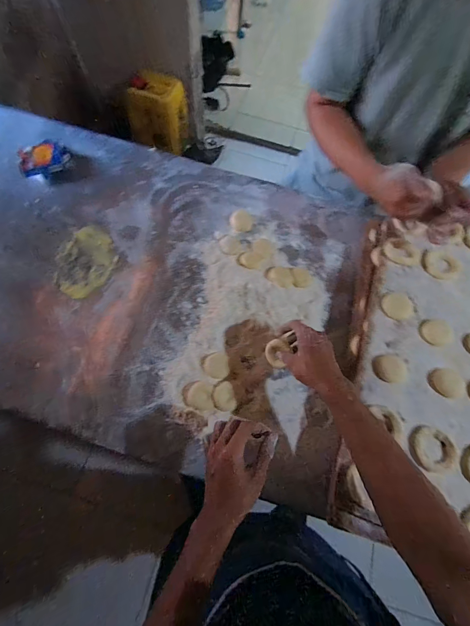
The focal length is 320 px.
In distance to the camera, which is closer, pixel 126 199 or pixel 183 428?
pixel 183 428

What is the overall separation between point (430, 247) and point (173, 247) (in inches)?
20.32

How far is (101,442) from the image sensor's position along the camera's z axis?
51.8 cm

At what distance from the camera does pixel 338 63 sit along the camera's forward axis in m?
0.563

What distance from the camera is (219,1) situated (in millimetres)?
2087

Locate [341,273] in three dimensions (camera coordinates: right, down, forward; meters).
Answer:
(0.226, -0.085, 0.684)

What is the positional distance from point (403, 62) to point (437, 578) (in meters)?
0.734

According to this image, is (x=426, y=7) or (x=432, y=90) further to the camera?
(x=432, y=90)

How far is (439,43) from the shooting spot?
1.672 feet

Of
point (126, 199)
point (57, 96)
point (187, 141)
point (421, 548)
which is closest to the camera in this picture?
point (421, 548)

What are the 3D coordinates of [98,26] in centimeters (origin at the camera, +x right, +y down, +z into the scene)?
(-60.1, -125.9, 141.3)

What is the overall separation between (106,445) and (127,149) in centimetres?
63.3

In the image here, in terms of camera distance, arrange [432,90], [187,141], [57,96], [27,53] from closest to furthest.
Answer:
[432,90] → [27,53] → [57,96] → [187,141]

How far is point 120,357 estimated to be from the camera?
57.6 centimetres

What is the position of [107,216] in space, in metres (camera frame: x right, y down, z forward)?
(-0.272, -0.206, 0.684)

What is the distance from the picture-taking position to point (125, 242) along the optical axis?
662mm

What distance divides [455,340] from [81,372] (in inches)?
25.83

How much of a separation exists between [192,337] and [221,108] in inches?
79.71

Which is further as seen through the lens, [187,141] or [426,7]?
[187,141]

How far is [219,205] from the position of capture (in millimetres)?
700

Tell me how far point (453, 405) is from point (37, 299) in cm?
75.8

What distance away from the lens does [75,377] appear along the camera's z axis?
1.829ft

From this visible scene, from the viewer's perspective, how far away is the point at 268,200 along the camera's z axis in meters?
0.717
